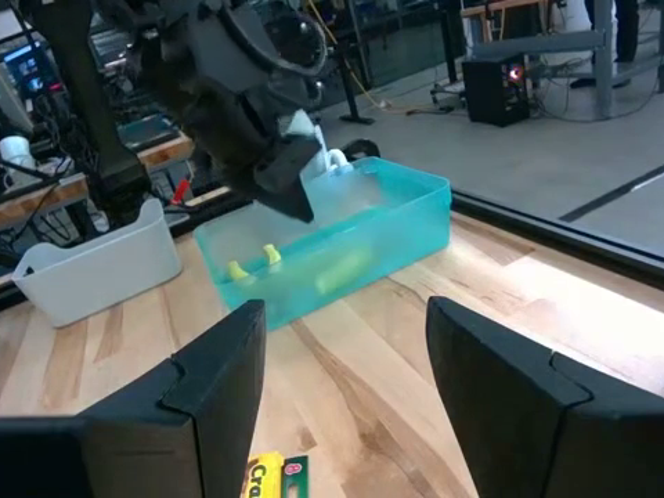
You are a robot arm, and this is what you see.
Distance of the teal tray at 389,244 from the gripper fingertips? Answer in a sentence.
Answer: The distance separating the teal tray at 389,244 from the fingertips is 338mm.
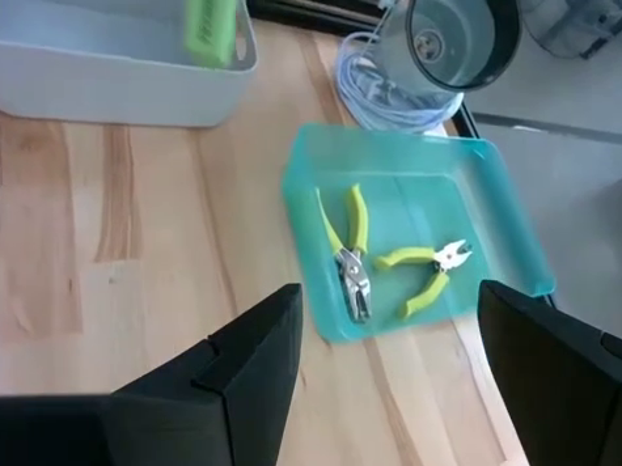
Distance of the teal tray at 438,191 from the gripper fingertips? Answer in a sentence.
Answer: The distance separating the teal tray at 438,191 from the fingertips is 416mm.
